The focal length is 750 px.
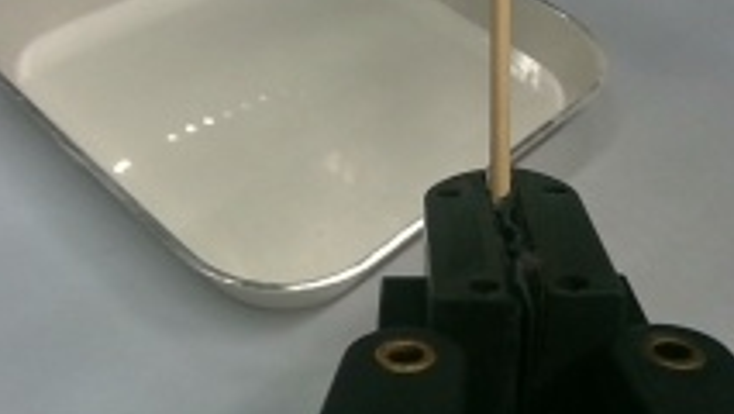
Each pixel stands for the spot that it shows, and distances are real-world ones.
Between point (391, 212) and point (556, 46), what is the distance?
8.8 cm

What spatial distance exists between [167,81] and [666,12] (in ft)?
0.619

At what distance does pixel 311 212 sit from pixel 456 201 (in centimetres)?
10.6

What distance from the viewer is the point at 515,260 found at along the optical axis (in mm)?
88

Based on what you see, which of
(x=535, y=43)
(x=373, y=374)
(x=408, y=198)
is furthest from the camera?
(x=535, y=43)

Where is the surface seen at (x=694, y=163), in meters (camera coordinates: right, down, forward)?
(0.104, -0.014, 0.230)

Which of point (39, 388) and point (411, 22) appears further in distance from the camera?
point (411, 22)

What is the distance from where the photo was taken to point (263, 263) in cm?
19.4

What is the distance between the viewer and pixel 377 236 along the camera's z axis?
20.2cm

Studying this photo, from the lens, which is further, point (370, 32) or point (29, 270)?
point (370, 32)

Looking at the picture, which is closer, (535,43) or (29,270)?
(29,270)

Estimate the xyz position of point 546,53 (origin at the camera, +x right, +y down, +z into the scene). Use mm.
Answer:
(61, -52, 249)

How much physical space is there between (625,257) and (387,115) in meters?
0.083

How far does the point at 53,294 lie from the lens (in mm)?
187

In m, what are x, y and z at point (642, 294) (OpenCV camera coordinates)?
(0.074, 0.024, 0.196)

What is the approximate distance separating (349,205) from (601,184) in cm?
7.7

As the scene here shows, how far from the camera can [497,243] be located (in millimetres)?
90

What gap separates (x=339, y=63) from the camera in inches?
9.78

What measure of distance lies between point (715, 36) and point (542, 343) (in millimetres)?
242

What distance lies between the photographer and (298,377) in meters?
0.175

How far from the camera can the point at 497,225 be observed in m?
0.096

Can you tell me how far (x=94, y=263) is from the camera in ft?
0.633

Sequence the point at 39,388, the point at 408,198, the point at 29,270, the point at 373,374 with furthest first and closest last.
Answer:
the point at 408,198 > the point at 29,270 > the point at 39,388 > the point at 373,374
